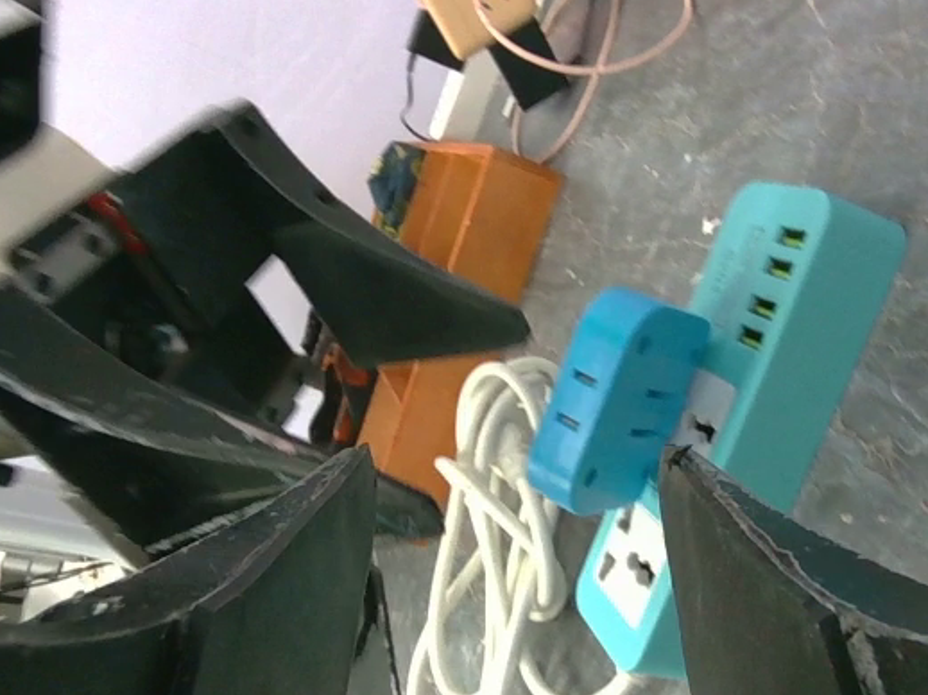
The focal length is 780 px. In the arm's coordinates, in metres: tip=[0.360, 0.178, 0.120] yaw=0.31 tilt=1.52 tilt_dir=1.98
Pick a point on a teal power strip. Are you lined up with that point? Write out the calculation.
Teal power strip: pixel (805, 257)
Where the gripper would land if it went straight down: (907, 562)
Error right in the image: about 0.016 m (measured in the arm's xy plane; from this camera angle, the point appears left of the landing spot)
Error up in the image: about 0.078 m
Image right, in the arm's axes = (cos(yaw), sin(yaw)) = (cos(0.31), sin(0.31)) = (0.952, 0.305)
Image up, in the arm's axes = (-sin(yaw), cos(yaw)) = (-0.305, 0.952)
Move = error right * image right + error up * image up = 0.016 * (0.952, 0.305) + 0.078 * (-0.305, 0.952) = (-0.009, 0.079) m
Goal = tip + move = (0.360, 0.178) + (-0.009, 0.079) = (0.351, 0.257) m
Distance to move = sqrt((-0.009)^2 + 0.079^2) = 0.080 m
Lined up (within 0.02 m)? 0.080 >= 0.02, so no
